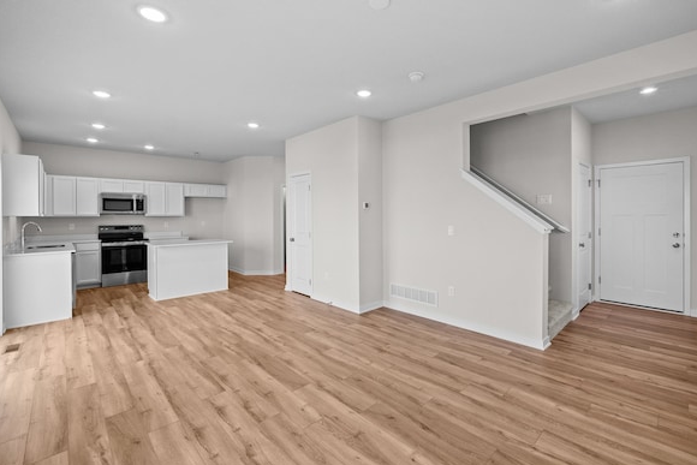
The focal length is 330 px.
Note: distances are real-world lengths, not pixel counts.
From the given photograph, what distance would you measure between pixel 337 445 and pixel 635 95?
4700 millimetres

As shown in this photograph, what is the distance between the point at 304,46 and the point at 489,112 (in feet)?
7.01

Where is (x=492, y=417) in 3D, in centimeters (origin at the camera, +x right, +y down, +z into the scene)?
(96, 123, 218)

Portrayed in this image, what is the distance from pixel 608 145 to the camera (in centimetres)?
467

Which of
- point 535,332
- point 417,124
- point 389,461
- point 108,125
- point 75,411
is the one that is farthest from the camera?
point 108,125

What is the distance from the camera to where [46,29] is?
249cm

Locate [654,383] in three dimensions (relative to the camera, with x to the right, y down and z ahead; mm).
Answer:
(2430, 1201, 2540)

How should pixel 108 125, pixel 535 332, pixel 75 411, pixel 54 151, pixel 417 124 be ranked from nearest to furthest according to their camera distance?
pixel 75 411 → pixel 535 332 → pixel 417 124 → pixel 108 125 → pixel 54 151

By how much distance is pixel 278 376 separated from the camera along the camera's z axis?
2805 mm

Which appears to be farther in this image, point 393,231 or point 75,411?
point 393,231

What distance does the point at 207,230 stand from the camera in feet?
27.4

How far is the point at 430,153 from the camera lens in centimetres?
420

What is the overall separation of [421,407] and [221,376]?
1.65 meters

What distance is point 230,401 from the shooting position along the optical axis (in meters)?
2.45

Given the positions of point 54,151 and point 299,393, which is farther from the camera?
point 54,151

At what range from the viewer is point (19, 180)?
4.20 m

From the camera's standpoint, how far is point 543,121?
14.0ft

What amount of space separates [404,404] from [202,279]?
177 inches

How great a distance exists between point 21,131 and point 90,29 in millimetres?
4498

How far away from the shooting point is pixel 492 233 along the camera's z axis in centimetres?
364

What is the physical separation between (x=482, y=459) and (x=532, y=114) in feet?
13.7

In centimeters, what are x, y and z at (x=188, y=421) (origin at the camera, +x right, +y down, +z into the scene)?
(-105, 123, 223)

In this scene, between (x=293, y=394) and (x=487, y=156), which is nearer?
(x=293, y=394)
